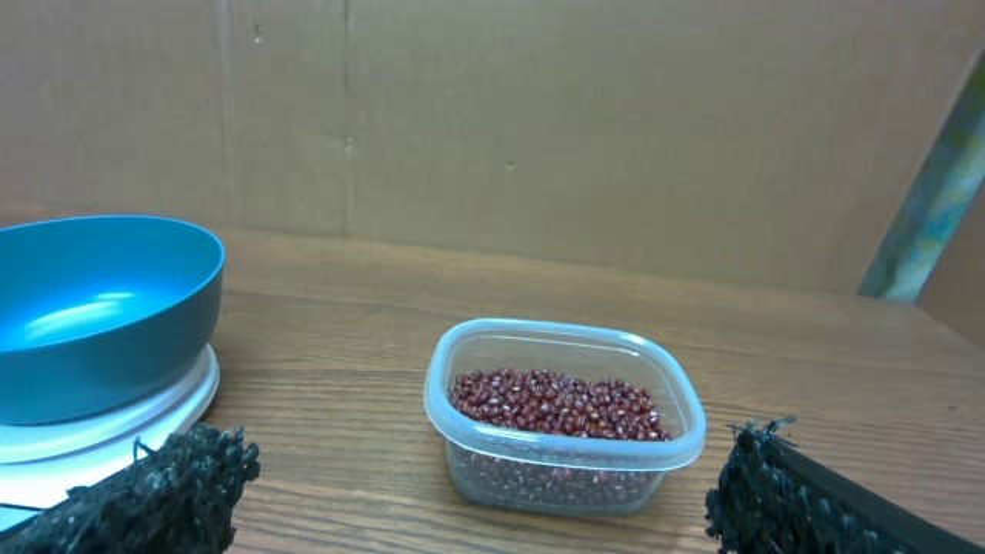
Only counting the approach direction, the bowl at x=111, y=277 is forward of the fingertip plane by 0.254 m.
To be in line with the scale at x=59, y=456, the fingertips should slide 0.229 m to the left.
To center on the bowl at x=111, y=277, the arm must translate left.
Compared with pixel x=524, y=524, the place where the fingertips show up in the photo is higher.
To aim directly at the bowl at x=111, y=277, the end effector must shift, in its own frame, down.
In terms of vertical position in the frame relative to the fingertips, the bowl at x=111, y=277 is further up.
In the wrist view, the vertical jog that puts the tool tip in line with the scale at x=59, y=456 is 0.126 m down.
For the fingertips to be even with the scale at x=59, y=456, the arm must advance 0.126 m.
